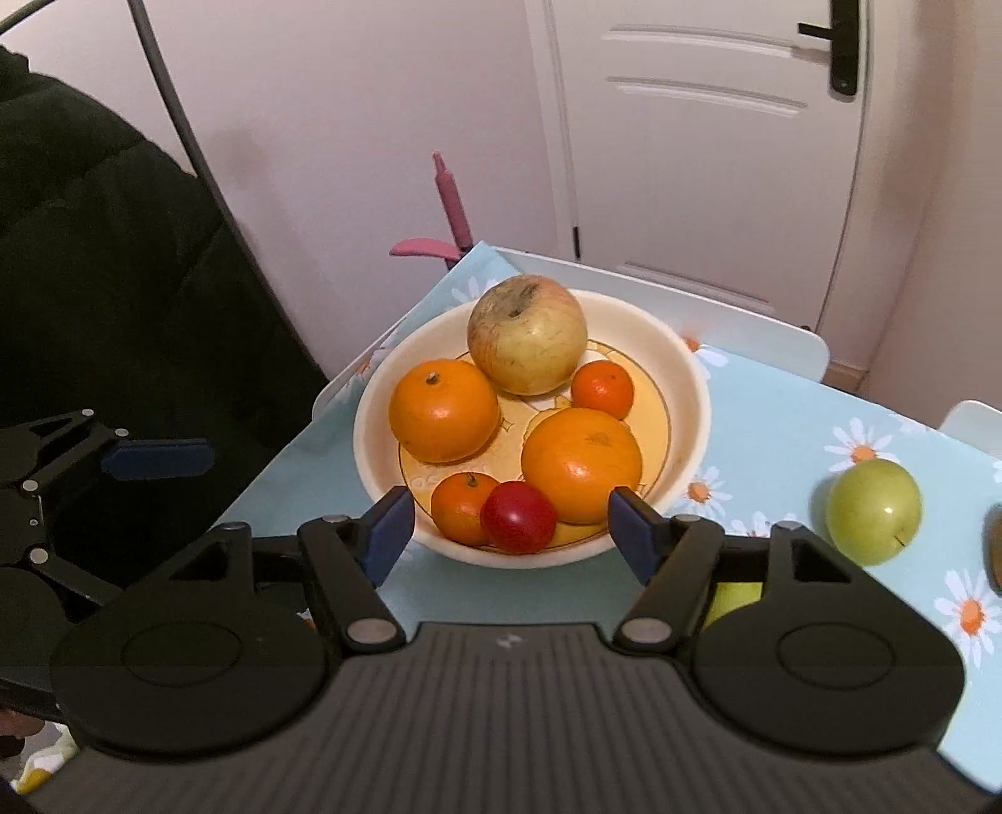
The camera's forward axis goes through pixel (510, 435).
Question: Write the position of the black coat relative to the camera as x, y, z, in millimetres, using the axes x right, y down, z forward.
Answer: -367, -76, 350

